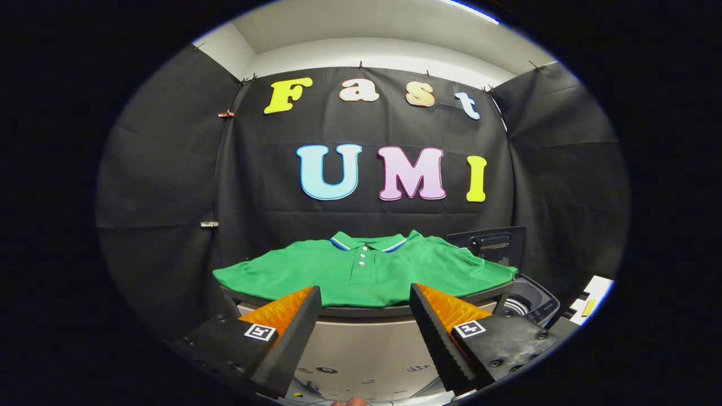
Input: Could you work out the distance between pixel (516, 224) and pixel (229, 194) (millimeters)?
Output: 1738 millimeters
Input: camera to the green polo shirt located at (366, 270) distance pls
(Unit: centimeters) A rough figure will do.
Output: 24 centimeters
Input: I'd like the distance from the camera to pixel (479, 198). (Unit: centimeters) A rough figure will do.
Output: 93 centimeters
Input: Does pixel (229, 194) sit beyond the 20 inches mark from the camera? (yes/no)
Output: yes
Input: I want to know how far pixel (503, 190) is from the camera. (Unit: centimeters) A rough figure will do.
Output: 93 centimeters
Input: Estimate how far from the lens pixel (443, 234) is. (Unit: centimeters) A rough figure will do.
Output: 92 centimeters
